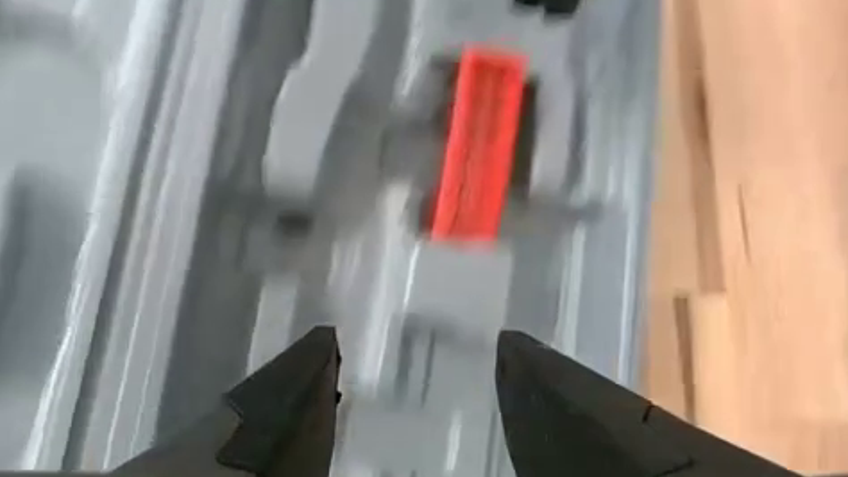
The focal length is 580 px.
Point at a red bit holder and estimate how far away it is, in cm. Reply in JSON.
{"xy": [491, 70], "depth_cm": 16.5}
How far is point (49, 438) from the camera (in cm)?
13.7
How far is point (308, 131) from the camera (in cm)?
15.8
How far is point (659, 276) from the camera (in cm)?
18.3
